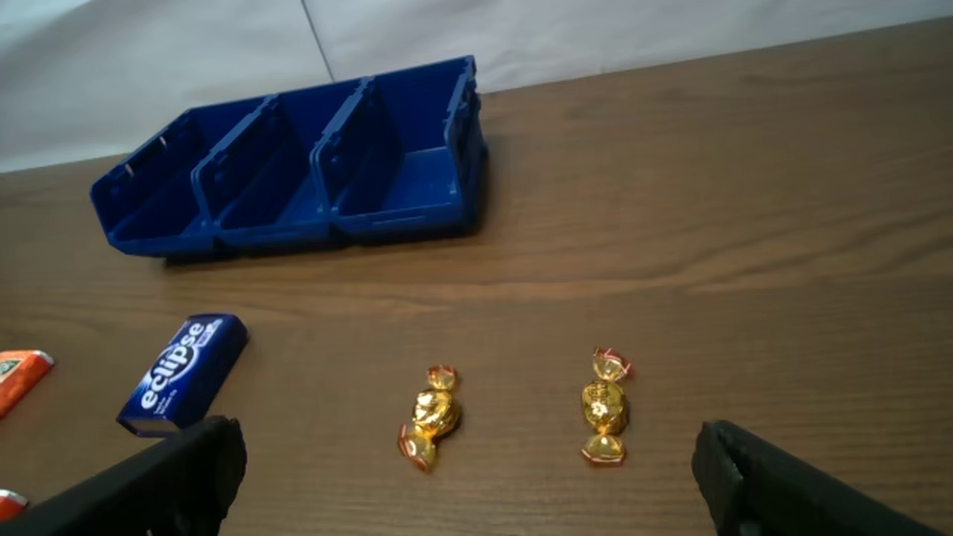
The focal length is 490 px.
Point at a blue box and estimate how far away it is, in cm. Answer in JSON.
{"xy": [170, 401], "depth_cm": 27.1}
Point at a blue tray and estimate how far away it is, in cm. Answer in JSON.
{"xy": [343, 151], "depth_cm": 36.8}
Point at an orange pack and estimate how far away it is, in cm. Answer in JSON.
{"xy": [24, 364], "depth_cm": 34.1}
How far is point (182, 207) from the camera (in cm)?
45.4
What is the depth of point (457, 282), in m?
0.33
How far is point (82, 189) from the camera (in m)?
0.62
